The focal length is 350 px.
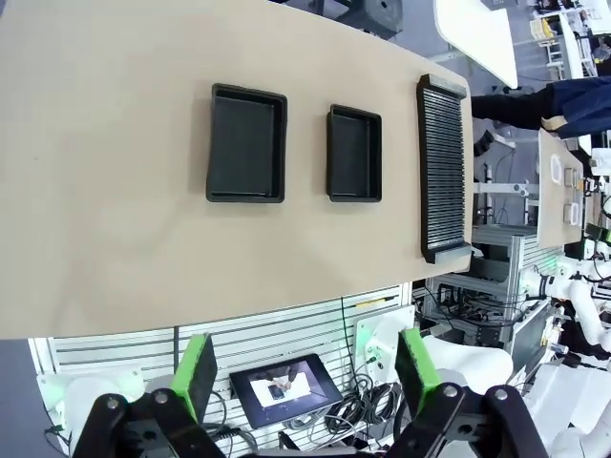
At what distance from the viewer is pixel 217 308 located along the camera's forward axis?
575 mm

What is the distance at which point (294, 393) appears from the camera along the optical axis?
2.477ft

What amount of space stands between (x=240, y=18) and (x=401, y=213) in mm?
556

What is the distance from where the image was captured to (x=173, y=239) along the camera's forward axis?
52.2 cm

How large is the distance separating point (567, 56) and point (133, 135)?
3229mm

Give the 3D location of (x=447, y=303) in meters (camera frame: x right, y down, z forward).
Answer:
(0.921, 0.460, 2.093)

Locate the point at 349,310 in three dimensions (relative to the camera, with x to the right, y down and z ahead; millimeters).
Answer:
(119, 210, 919)

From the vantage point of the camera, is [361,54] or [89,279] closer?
[89,279]

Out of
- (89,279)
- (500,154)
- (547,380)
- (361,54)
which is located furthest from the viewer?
(500,154)

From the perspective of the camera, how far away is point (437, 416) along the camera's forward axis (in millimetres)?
88

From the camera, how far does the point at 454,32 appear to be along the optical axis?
2.941ft

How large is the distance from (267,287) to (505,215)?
311.7 centimetres

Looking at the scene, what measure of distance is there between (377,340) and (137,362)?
64.7cm

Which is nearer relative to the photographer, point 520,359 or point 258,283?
point 258,283

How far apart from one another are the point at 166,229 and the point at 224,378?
16.23 inches

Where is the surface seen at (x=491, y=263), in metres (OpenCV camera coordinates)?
(1.289, 0.212, 2.162)

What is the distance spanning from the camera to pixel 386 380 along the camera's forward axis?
941 mm

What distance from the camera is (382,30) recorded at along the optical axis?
1.387 m

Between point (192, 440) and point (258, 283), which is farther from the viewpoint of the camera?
point (258, 283)

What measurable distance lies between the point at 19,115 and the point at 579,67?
11.611 feet

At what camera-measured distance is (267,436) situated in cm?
82.3

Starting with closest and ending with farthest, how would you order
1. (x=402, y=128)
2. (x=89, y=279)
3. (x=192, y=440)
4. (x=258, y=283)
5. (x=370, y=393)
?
(x=192, y=440) < (x=89, y=279) < (x=258, y=283) < (x=402, y=128) < (x=370, y=393)

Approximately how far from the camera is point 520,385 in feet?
5.713
